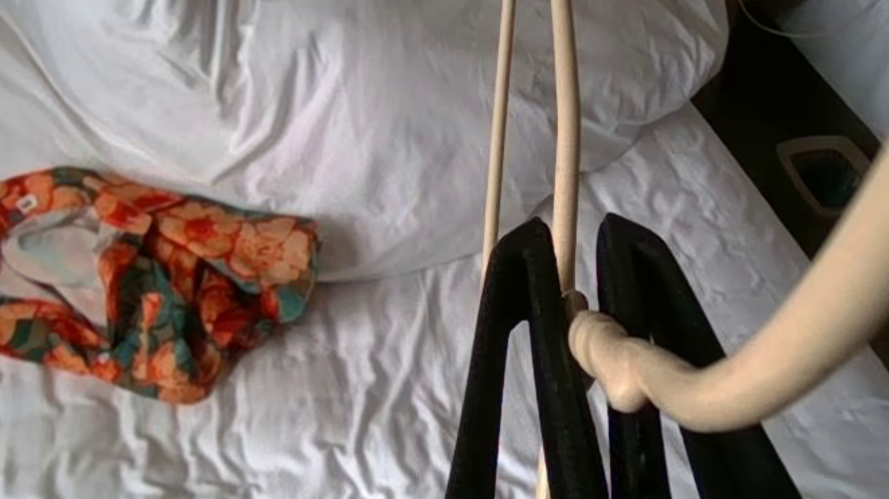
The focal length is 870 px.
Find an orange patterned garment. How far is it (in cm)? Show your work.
Pixel: (128, 279)
Edge pixels: (105, 380), (150, 188)
Apparent span = √((150 − 105)² + (380 − 188)²) = 197 px
Physical span ≈ 22.3 cm
Distance = focal length × physical span / apparent span = 870 × 22.3 / 197 = 98.5 cm
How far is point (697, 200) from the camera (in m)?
1.156
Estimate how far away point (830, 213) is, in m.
1.574
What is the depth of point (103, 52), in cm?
94.0
